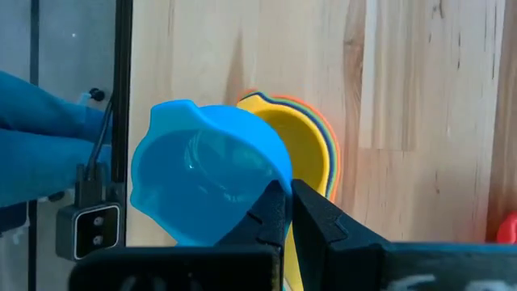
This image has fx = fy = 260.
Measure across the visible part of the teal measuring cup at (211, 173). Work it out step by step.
Physical size ≈ 6.5 cm
Edge pixels: (131, 171), (291, 175)
Size in the image = √((291 - 131)² + (175 - 171)²) = 160 px
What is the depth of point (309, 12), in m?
0.217
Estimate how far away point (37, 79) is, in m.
1.525
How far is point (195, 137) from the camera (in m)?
0.122
